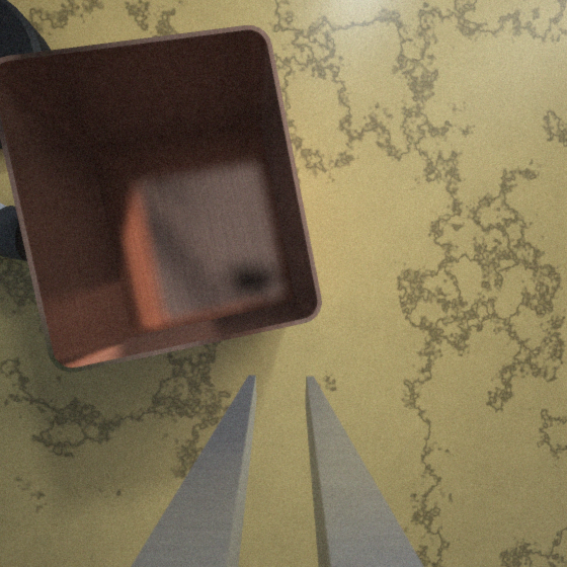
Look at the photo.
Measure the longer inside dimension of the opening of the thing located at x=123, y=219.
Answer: ~0.125 metres
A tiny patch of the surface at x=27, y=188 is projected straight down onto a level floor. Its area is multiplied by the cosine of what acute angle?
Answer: ~90 degrees
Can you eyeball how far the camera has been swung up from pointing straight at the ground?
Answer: ~5 degrees
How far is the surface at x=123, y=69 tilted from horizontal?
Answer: ~90 degrees
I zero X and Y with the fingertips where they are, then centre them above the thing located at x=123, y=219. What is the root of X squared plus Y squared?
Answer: ~0.086 metres
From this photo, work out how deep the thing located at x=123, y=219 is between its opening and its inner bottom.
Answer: ~0.082 metres
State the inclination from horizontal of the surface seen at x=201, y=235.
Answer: ~0 degrees
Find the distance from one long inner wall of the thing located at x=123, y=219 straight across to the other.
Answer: ~0.111 metres
